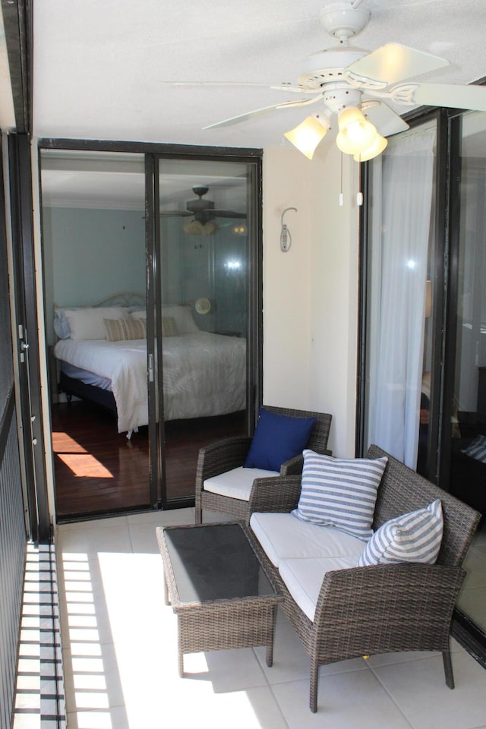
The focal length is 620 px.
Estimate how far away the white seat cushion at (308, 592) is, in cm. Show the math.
Edge pixels: (279, 565), (357, 565)
Actual size ~ 33.3 cm
Apparent size = 357 - 279 = 78 px
Distance = focal length * actual size / apparent size = 620 * 33.3 / 78 = 264.7 cm
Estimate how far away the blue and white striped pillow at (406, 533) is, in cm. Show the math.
Edge pixels: (365, 545), (441, 545)
Actual size ~ 29.9 cm
Apparent size = 441 - 365 = 76 px
Distance = focal length * actual size / apparent size = 620 * 29.9 / 76 = 243.9 cm
